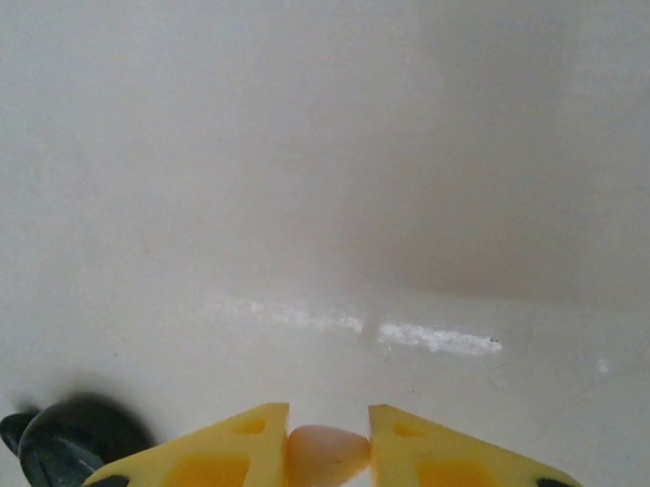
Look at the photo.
[request] Can you estimate how far the held earbud at x=325, y=456 is from the surface at x=100, y=263?
[reply] 9.2 centimetres
[request] Can you estimate how far the surface at x=649, y=213 is from the surface at x=402, y=276?
[reply] 5.2 centimetres
[request] Can you estimate how far the surface at x=516, y=476 is from the surface at x=582, y=106?
[reply] 6.8 centimetres
[request] Can you estimate how far the surface at x=108, y=250 is from the surface at x=509, y=317?
[reply] 11.1 centimetres
